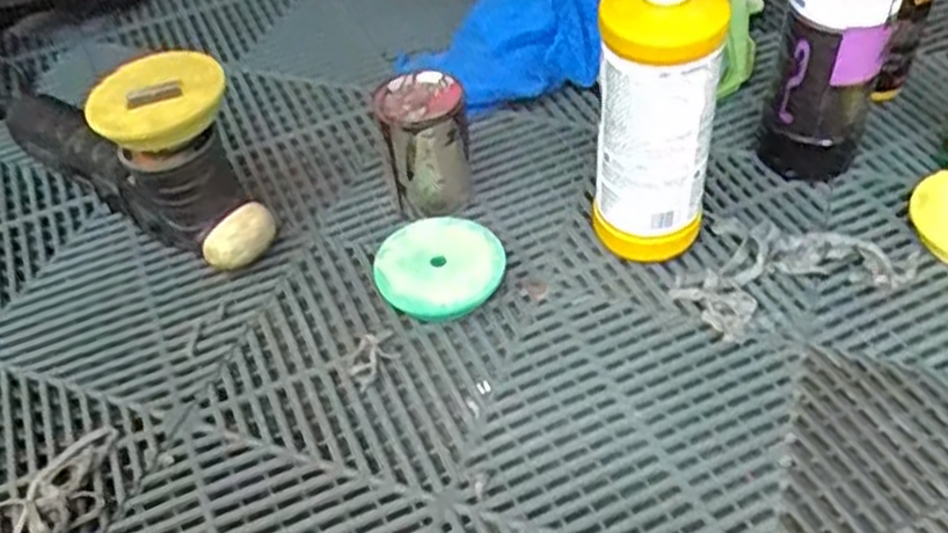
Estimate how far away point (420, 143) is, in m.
0.716
